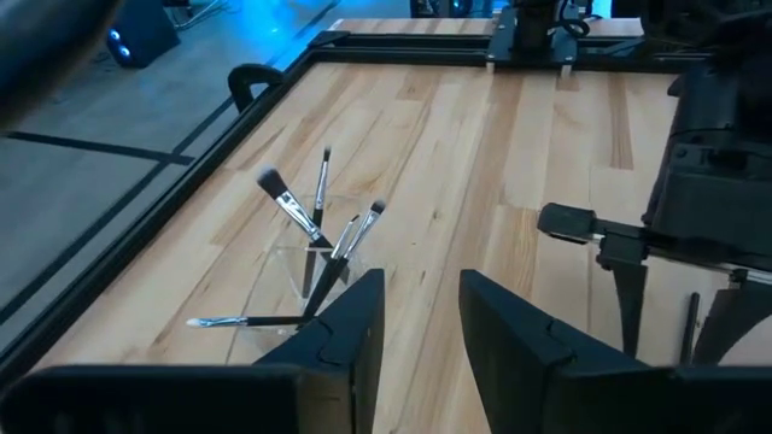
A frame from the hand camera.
Based on this wrist cam shot, is the slim black makeup brush at (335, 265) left of where the TCP is now? Return JSON. -> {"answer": true}
does the gripper's pointing line pass within 2 inches of the silver ferrule at (287, 203)
Return JSON. -> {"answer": false}
Looking down the gripper's axis, how far ahead of the tips is the slim black makeup brush at (335, 265) in inches? Return JSON. -> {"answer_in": 6.5}
